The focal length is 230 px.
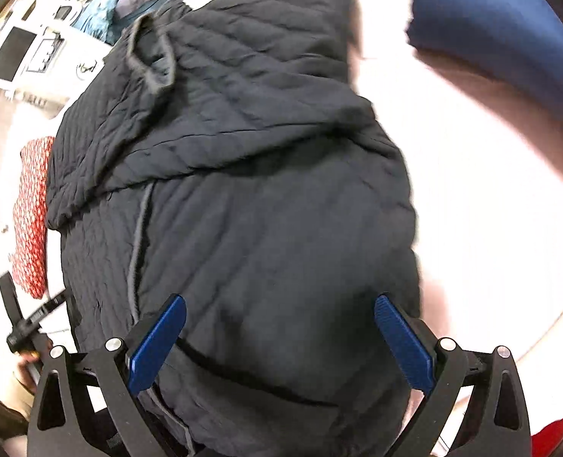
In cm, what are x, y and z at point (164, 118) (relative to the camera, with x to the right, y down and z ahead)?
(-9.9, -9.4, 16.5)

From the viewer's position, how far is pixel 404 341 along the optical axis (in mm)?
77

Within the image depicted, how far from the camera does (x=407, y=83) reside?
0.449 feet

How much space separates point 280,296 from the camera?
0.13 metres

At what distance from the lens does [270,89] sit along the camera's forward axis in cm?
13.2

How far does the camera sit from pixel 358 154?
13.1 cm

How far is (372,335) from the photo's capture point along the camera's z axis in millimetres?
110

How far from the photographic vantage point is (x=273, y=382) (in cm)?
11.8

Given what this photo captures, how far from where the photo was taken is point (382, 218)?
12.1 cm

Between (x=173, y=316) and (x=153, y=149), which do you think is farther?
(x=153, y=149)

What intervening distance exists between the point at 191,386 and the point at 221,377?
0.03m

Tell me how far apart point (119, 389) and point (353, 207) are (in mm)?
132

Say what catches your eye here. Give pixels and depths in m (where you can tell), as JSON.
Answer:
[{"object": "red patterned cloth", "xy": [32, 213]}, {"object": "black quilted jacket", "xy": [241, 228], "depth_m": 0.140}, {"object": "blue garment", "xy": [501, 34]}]

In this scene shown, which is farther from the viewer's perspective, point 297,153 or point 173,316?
point 297,153

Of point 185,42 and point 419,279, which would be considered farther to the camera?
point 185,42

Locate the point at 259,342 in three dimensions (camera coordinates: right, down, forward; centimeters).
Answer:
(-1.3, 6.6, 12.5)

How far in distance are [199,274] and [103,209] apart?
0.15 metres

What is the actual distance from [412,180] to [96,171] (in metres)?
0.29
